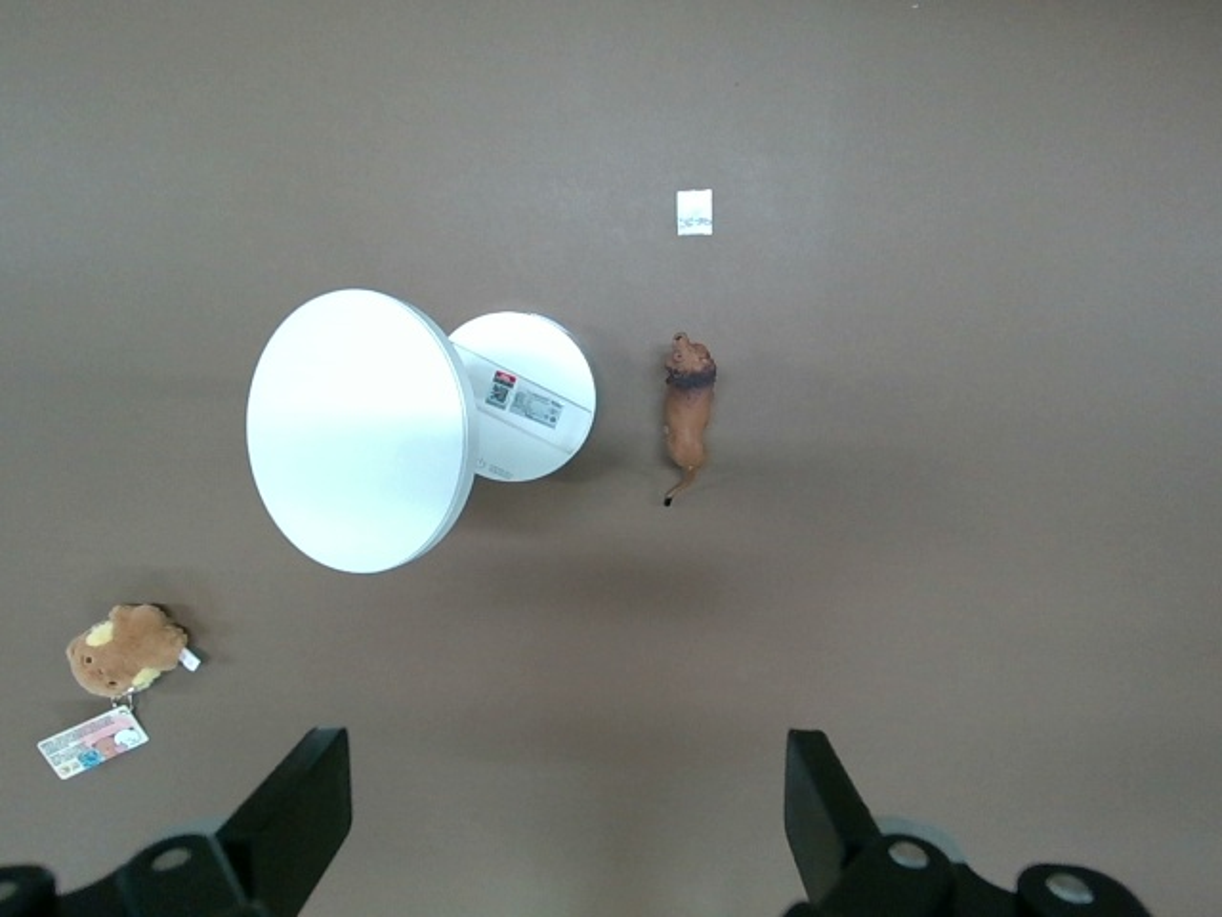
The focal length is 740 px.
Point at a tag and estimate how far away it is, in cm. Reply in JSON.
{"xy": [111, 734], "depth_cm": 60.0}
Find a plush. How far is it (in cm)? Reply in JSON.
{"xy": [125, 650], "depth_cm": 55.5}
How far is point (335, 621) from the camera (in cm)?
58.1
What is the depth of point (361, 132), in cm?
50.6
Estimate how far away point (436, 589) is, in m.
0.57
